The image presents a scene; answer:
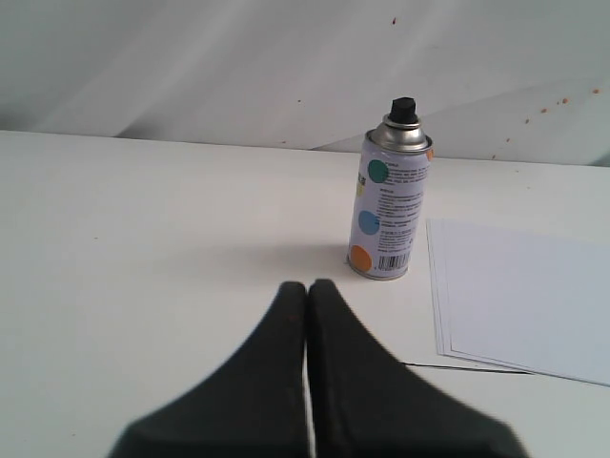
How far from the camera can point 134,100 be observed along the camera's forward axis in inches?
26.32

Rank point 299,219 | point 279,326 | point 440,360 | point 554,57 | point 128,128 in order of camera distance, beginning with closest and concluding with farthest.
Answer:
1. point 279,326
2. point 440,360
3. point 299,219
4. point 554,57
5. point 128,128

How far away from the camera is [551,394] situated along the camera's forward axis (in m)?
0.336

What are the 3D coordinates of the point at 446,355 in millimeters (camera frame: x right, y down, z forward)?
(110, 113, 364)

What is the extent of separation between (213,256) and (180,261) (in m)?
0.031

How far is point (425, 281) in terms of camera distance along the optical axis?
440 mm

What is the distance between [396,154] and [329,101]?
0.986ft

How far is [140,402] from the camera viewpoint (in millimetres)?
315

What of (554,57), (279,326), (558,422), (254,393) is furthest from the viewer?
(554,57)

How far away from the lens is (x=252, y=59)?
628 millimetres

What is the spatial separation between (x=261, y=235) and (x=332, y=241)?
0.074 meters

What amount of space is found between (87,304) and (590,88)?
663 mm

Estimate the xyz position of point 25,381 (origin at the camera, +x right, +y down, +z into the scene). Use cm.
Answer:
(-19.0, 11.8, 32.4)

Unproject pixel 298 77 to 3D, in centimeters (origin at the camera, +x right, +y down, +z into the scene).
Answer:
(-0.6, -17.7, 63.9)

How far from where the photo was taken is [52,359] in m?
0.341

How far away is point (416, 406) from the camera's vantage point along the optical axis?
6.5cm

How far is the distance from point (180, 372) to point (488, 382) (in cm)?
22.2

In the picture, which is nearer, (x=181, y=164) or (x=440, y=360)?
(x=440, y=360)

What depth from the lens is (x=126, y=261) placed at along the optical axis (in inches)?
17.40

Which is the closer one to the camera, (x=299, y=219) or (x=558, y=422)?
(x=558, y=422)

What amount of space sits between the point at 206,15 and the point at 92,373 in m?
0.448

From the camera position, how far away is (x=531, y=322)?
39.9 cm
